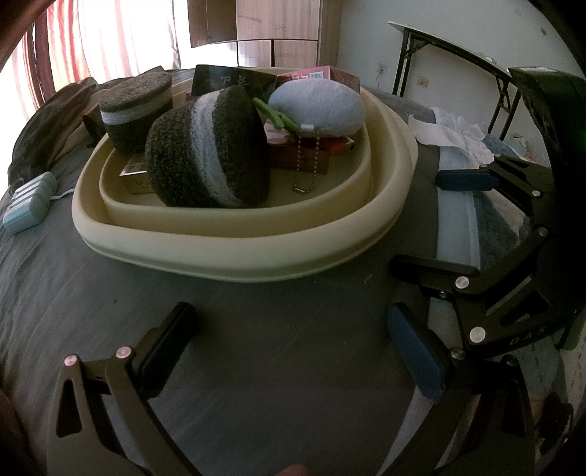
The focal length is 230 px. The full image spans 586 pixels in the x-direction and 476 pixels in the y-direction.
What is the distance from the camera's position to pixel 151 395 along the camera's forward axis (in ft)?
0.202

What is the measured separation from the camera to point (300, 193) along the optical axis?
0.152 m

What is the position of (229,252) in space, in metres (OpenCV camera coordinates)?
(-0.024, 0.006, 0.086)

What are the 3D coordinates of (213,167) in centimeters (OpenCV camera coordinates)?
(-3.6, -3.3, 9.8)

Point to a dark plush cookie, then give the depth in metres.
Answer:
[208, 150], 0.093 metres

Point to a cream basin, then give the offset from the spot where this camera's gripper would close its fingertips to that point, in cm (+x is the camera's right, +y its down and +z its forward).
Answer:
(227, 249), offset (-2.5, -3.0, -4.4)

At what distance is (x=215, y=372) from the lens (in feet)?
0.369

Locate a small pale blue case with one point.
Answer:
(29, 201)

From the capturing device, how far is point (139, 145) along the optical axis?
14.8cm

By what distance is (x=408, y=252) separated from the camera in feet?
0.572

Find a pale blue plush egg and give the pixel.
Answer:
(318,106)

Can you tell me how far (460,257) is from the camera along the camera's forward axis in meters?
0.169

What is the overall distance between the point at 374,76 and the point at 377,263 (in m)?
2.117

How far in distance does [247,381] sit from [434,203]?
246 mm

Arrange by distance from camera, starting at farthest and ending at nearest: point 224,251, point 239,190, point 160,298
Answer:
point 160,298 → point 239,190 → point 224,251

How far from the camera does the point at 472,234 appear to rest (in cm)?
17.8

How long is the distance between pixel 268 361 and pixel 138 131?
0.641ft

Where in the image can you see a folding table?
(459,51)

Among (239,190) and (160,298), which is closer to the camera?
(239,190)

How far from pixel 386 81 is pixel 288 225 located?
2.152m

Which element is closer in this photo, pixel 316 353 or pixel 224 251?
pixel 224 251

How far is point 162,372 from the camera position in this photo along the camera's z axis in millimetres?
77
